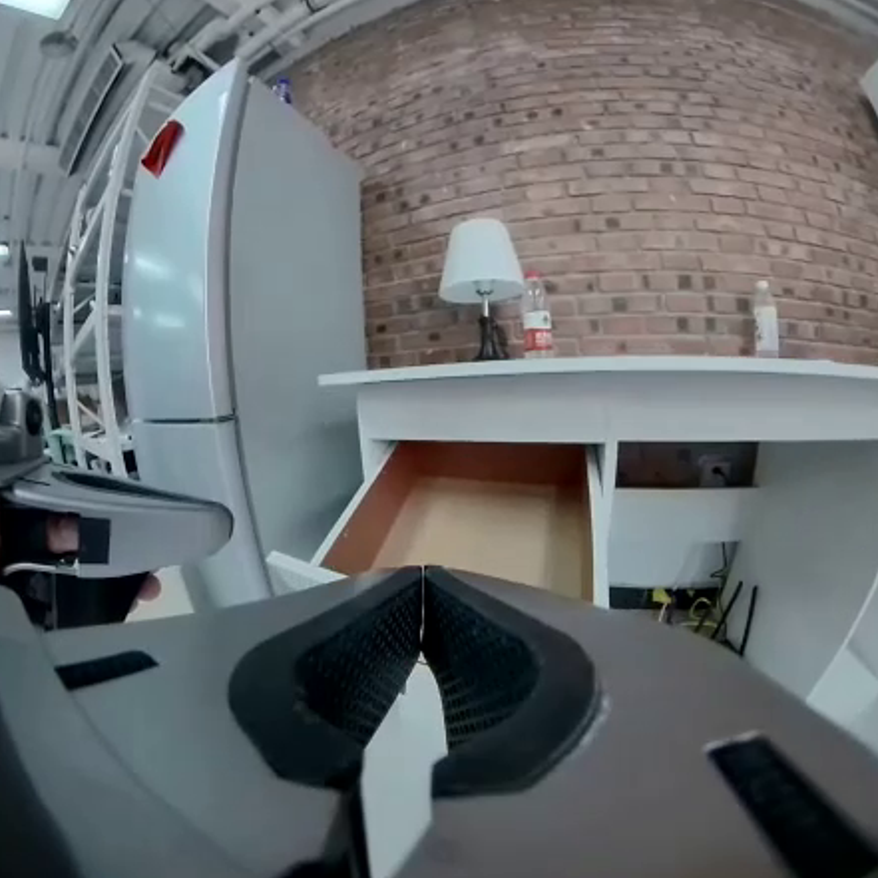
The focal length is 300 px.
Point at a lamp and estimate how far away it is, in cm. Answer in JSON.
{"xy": [480, 271], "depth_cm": 61.2}
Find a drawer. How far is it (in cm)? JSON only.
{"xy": [480, 510], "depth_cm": 43.8}
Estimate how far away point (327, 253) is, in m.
0.746
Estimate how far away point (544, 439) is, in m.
0.323
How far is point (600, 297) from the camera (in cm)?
71.3
